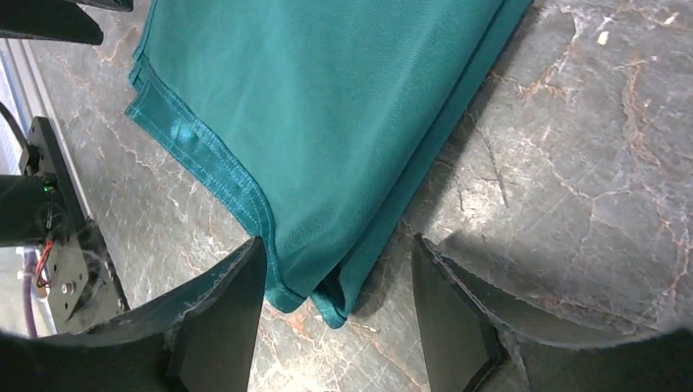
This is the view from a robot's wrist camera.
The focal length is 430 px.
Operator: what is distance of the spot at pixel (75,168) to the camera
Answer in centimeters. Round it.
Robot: 37 centimeters
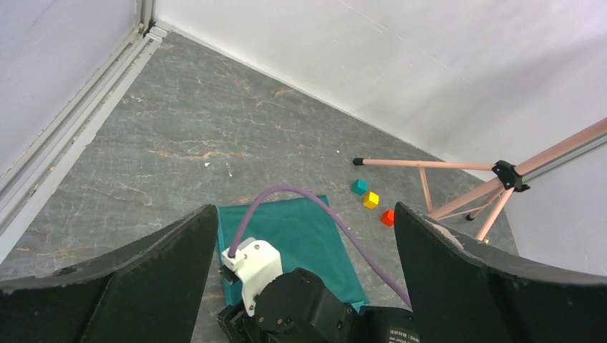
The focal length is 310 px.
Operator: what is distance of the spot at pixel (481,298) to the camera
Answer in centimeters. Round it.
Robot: 7 centimeters
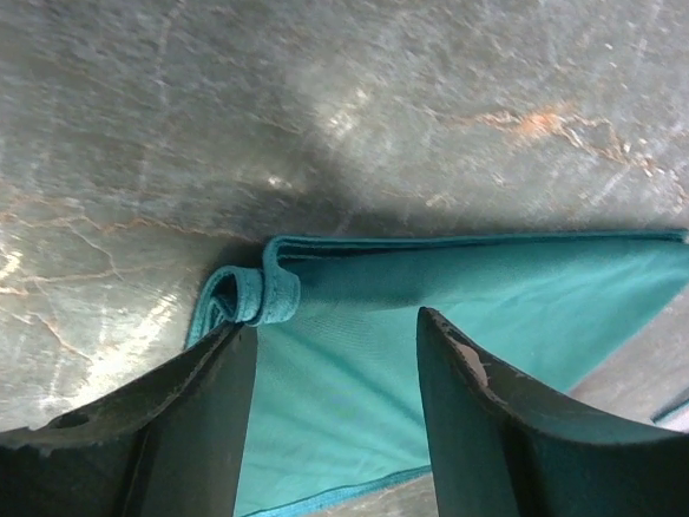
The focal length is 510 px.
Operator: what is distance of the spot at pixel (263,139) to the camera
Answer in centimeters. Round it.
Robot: 11 centimeters
